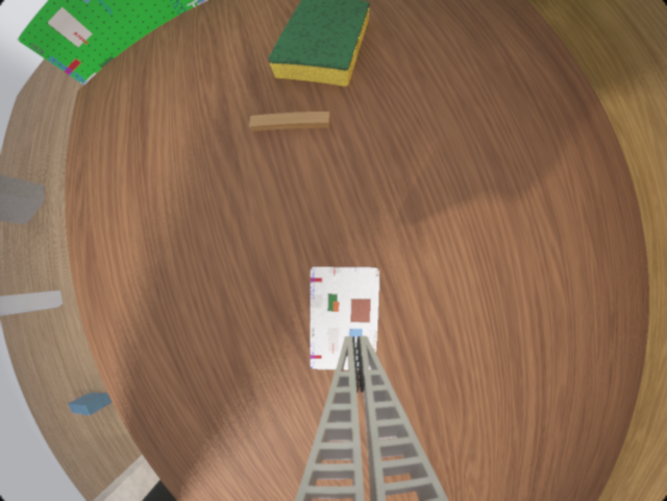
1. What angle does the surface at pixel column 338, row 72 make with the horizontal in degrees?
89°
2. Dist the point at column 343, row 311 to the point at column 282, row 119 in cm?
16.9 cm
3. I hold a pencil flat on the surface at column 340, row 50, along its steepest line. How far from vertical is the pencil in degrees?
90°
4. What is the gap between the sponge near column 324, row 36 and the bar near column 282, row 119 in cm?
3.6 cm
